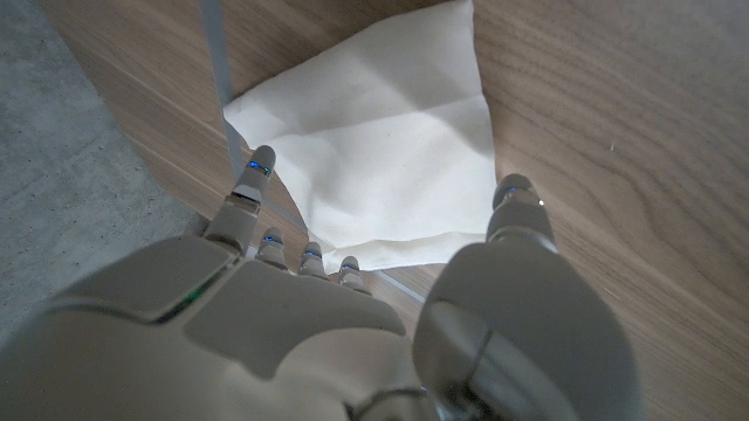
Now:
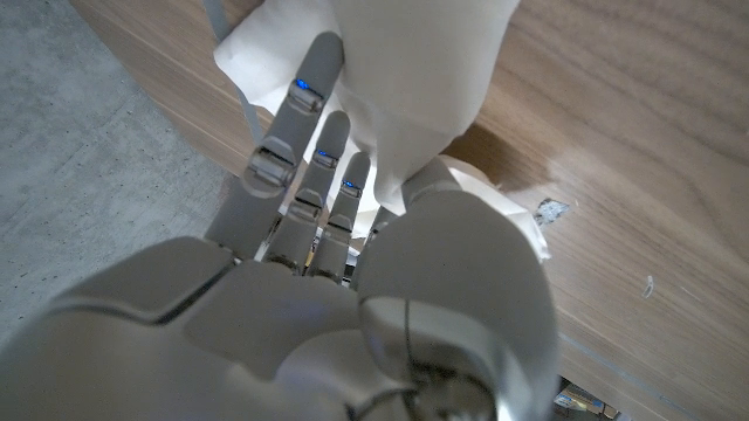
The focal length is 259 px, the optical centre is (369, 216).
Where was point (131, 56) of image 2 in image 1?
[118, 94]
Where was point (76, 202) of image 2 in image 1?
[18, 237]
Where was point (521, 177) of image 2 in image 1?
hidden
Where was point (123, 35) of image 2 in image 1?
[115, 74]
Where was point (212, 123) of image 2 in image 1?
[190, 159]
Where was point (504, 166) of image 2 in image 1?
hidden
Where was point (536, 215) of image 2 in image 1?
hidden
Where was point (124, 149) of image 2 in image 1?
[87, 183]
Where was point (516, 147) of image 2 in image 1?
hidden
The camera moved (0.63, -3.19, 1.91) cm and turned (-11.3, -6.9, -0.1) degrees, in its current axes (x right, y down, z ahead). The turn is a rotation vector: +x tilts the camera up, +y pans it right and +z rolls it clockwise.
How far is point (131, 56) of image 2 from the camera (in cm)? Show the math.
Match in image 1: (118, 94)
Lens distortion: small, but non-square pixels can throw off triangulation
Estimated depth ≈ 30.9 cm
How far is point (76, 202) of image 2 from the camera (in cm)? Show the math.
Match in image 1: (18, 237)
Lens distortion: small
With the camera's turn undone = (18, 237) rotated by (11.3, 6.9, 0.1) degrees = (93, 186)
Disparity in x = 93 − 76 = 17 px
Pixels from centre = 93 − 369 = -276 px
Depth = (focal length × move right − pixels from centre × move ahead) ÷ disparity = (259 × 0.63 − (-276) × 1.91) ÷ 17 = (163.17 − (-527.16)) ÷ 17 = 690.33 ÷ 17 = 40.6 cm
